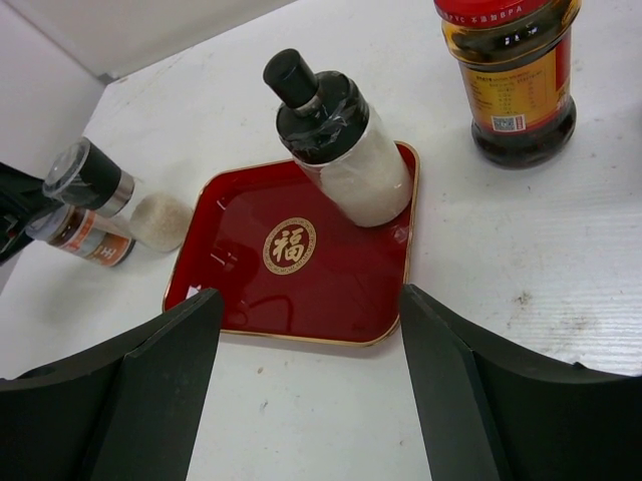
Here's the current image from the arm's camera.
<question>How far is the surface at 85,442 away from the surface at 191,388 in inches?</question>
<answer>About 2.0 in</answer>
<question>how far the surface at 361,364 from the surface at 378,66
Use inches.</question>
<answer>About 11.6 in</answer>
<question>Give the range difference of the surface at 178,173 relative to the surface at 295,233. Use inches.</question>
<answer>About 5.6 in</answer>
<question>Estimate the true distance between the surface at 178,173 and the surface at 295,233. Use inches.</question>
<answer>About 9.0 in</answer>
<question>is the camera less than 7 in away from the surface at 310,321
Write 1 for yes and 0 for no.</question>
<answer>0</answer>
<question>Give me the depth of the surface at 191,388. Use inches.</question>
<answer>About 4.5 in</answer>
